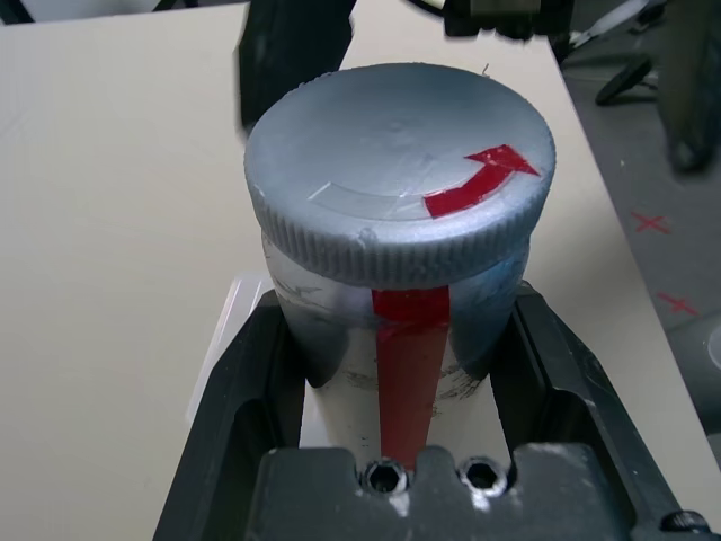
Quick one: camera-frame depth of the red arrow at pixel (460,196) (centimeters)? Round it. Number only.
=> 6
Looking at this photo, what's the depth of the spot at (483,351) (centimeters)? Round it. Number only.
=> 9
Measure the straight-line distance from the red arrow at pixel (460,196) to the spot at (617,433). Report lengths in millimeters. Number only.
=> 47
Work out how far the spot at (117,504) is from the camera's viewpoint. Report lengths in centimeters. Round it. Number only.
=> 23
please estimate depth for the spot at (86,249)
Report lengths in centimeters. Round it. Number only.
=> 35
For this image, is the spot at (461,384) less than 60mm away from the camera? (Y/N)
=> N.
